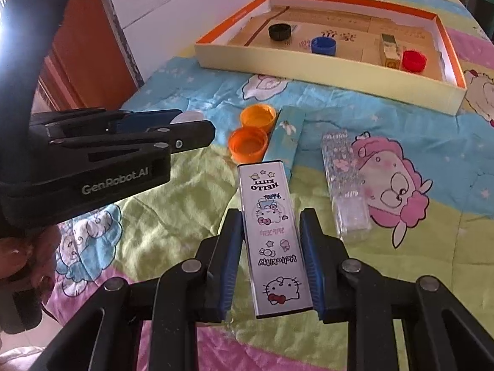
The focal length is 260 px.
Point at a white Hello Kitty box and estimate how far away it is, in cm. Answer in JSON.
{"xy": [281, 291], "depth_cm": 9.6}
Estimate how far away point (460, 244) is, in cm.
13.5
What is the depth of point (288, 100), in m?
0.246
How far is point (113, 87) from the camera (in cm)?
27.0
